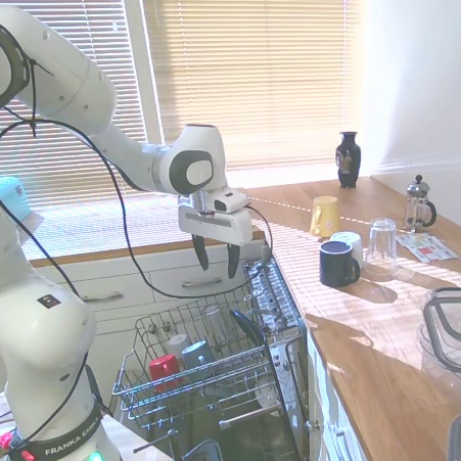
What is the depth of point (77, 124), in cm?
59.2
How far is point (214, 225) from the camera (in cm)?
90.6
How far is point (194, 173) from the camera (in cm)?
77.7
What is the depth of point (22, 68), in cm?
44.6
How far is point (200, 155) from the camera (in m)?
0.785
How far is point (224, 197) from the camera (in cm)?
86.1
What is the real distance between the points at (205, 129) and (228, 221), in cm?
19.7
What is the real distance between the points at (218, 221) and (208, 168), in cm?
13.8
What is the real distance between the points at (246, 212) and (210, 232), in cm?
10.5
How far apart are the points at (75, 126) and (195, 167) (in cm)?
22.9
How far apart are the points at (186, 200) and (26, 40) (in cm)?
48.8
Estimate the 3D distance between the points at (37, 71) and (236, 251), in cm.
52.6
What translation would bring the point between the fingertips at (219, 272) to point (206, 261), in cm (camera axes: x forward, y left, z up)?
1.6, 3.3, 2.7
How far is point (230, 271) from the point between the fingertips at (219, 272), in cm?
5.2
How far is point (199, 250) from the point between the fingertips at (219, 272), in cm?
7.0
